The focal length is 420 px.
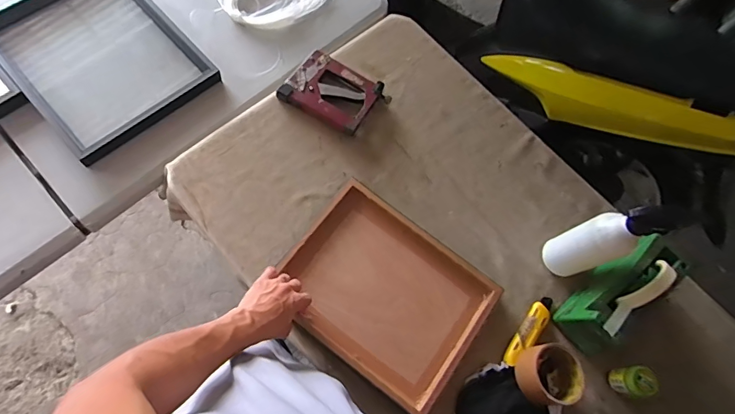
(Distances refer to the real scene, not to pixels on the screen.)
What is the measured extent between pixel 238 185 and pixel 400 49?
1.500 feet

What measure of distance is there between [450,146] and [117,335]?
1.171 metres

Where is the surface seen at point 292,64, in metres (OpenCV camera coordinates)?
(-0.151, -0.280, 0.832)

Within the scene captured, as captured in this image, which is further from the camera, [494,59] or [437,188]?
[494,59]

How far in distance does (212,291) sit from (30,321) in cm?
58.4

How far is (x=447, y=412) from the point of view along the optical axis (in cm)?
64.9

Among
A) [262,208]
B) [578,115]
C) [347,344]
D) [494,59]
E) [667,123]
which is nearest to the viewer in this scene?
[347,344]

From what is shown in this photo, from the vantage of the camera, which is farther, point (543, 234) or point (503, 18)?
point (503, 18)

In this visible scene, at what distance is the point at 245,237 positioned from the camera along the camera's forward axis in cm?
69.9

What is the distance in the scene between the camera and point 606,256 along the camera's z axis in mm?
669

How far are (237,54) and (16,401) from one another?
50.03 inches

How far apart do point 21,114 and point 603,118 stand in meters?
1.323

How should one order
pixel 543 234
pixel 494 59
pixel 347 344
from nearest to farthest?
pixel 347 344
pixel 543 234
pixel 494 59

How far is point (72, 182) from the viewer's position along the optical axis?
0.697 meters

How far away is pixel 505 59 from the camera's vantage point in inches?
54.12

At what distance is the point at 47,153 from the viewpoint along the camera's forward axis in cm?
70.1

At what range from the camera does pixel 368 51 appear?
0.893m

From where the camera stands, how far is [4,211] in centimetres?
66.5

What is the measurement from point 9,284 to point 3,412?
35.84 inches

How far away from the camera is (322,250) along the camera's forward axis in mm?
688

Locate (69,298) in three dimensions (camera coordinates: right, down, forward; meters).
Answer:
(-0.991, 0.303, 1.292)

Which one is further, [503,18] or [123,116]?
[503,18]

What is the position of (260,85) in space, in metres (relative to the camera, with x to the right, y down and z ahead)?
(-0.211, -0.234, 0.811)
